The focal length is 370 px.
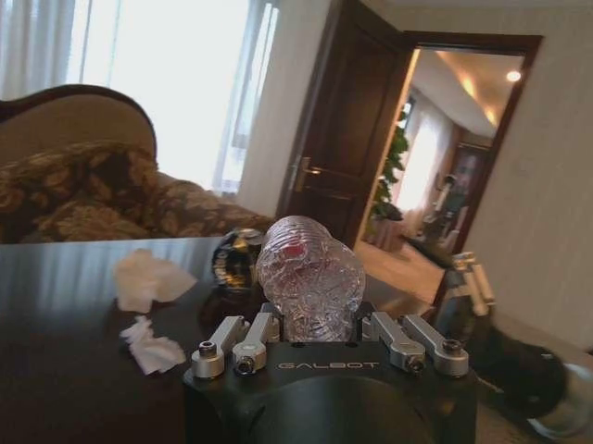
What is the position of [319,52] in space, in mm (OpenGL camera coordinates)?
(136, 1091, -2275)

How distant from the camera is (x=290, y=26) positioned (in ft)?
7.932

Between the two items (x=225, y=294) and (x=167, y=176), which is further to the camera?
(x=167, y=176)

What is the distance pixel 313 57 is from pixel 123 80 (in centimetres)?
123.0

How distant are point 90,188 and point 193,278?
3.996 ft

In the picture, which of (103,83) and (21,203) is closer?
(21,203)

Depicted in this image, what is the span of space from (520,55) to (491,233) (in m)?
1.132

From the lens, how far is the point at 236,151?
3.232 m

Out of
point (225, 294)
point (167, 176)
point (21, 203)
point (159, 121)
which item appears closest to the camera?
point (225, 294)

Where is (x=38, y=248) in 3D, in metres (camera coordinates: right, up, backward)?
(-0.399, -0.034, -0.559)

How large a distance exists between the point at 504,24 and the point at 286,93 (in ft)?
4.777

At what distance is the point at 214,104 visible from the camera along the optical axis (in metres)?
2.908

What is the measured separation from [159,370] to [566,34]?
9.034 feet

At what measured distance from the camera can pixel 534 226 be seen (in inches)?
86.99

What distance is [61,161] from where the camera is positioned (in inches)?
57.02

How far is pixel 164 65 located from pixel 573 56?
254.9 centimetres

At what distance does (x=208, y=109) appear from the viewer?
2883 mm

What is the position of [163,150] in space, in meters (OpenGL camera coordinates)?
(-0.989, 0.564, -2.693)

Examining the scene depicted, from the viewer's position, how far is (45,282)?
1.557 feet

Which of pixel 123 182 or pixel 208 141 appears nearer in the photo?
pixel 123 182

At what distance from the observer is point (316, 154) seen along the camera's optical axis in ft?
7.997

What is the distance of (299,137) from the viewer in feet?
7.797

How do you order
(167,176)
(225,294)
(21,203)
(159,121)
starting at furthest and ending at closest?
(159,121) > (167,176) > (21,203) > (225,294)
